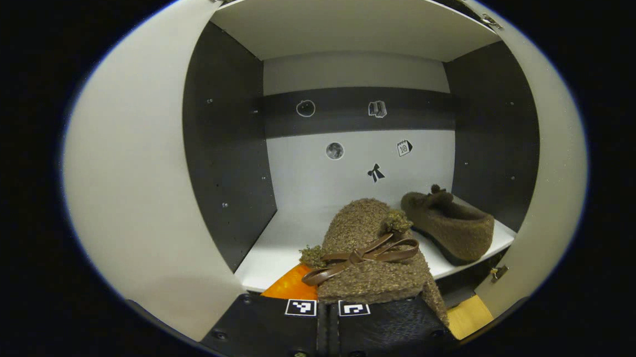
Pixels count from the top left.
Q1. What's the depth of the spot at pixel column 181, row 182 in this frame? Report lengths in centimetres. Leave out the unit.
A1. 12.7

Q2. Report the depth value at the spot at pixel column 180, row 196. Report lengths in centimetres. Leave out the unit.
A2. 12.4

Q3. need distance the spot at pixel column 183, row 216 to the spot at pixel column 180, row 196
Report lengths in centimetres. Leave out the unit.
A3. 2.1

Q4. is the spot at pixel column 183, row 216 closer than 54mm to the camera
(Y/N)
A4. N

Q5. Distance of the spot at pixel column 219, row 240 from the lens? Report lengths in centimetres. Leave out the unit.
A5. 18.5

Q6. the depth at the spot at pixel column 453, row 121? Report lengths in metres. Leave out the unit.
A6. 0.350

